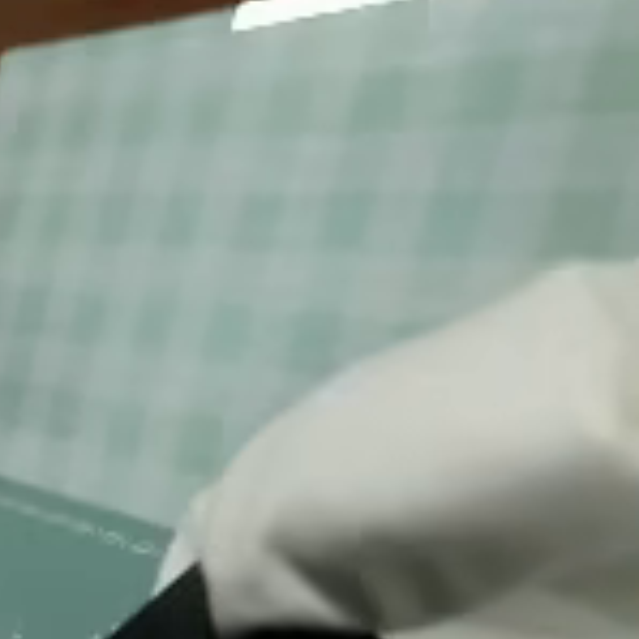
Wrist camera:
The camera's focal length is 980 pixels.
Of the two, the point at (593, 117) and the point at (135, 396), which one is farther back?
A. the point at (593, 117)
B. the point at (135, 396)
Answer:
B
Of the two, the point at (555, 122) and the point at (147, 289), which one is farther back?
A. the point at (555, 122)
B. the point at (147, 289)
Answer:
B
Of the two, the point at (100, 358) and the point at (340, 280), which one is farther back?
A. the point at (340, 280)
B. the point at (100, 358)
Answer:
B
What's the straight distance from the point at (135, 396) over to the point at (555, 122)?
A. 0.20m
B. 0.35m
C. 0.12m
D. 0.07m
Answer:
B
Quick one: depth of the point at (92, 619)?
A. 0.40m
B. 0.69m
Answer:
B
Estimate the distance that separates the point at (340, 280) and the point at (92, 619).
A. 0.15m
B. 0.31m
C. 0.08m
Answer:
B
